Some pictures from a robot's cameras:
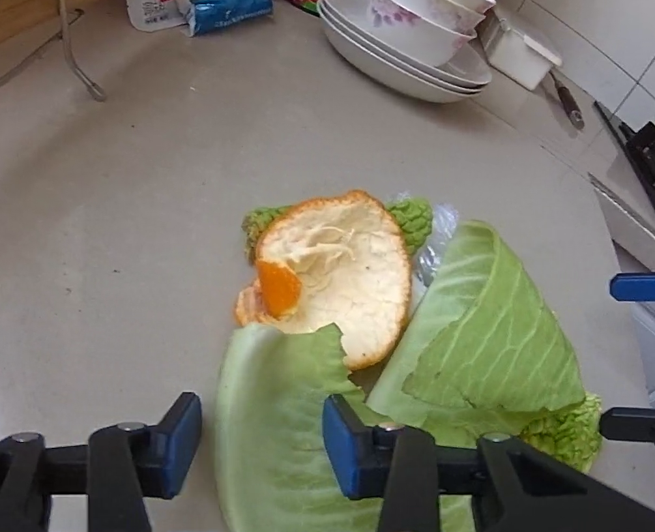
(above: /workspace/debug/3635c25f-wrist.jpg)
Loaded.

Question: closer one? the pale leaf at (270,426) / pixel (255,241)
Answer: The closer one is the pale leaf at (270,426).

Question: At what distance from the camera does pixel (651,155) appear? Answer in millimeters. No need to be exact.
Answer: It's about 778 millimetres away.

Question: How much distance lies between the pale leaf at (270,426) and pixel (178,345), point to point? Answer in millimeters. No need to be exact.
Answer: Around 55 millimetres.

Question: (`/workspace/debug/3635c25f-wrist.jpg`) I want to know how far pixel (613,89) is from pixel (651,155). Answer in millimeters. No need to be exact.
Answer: Around 240 millimetres, point to point.

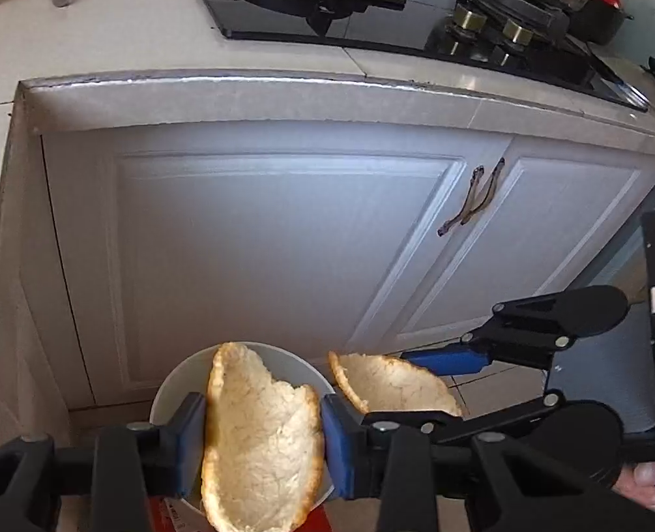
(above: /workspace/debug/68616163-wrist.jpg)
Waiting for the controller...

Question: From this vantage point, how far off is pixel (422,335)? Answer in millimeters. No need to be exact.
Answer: Approximately 1110 millimetres.

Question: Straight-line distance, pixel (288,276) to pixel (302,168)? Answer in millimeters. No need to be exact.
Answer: 212 millimetres

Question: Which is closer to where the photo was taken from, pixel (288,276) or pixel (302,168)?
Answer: That would be pixel (302,168).

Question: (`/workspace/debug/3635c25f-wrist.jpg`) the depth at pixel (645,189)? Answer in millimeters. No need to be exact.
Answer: It's roughly 653 millimetres from the lens.

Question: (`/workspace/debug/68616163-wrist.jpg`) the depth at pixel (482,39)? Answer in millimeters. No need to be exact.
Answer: Pixel (482,39) sits about 599 millimetres away.

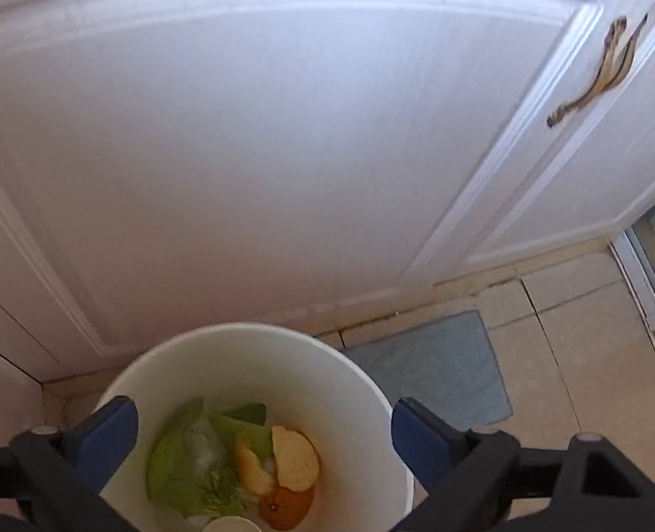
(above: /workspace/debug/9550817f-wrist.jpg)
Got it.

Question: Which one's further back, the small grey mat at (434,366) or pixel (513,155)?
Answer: It's the small grey mat at (434,366).

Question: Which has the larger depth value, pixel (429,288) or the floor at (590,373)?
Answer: The farther one is the floor at (590,373).

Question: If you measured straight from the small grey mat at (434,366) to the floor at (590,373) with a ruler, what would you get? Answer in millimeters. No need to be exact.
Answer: About 407 millimetres, straight-line.

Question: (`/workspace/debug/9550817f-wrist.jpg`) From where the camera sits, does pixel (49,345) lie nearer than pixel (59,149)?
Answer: no

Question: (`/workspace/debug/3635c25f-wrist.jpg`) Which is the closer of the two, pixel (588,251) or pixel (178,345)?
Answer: Pixel (178,345) is in front.

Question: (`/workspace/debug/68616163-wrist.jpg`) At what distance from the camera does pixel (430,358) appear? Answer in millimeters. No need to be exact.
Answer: About 269 millimetres.

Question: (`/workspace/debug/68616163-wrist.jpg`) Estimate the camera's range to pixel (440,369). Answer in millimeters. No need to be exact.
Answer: 269 millimetres.

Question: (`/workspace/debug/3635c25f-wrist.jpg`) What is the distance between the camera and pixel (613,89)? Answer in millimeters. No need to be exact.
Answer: That's 928 millimetres.

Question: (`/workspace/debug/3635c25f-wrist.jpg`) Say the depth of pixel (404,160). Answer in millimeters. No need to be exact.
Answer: About 338 millimetres from the camera.

